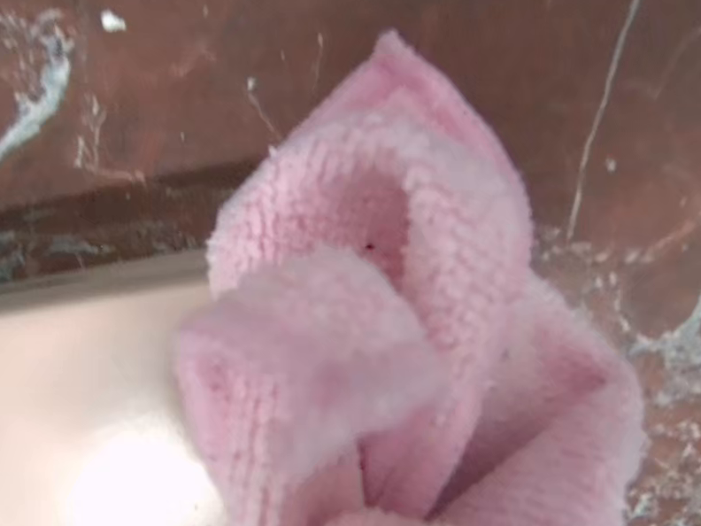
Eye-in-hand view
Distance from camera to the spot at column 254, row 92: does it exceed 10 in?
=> no
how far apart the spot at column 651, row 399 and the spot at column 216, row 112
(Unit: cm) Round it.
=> About 13 cm, straight-line.
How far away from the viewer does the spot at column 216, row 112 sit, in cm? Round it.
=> 15 cm from the camera.
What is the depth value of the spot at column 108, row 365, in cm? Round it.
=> Roughly 13 cm.
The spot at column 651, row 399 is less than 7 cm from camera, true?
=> no
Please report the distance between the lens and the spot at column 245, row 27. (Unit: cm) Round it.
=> It's 14 cm away.
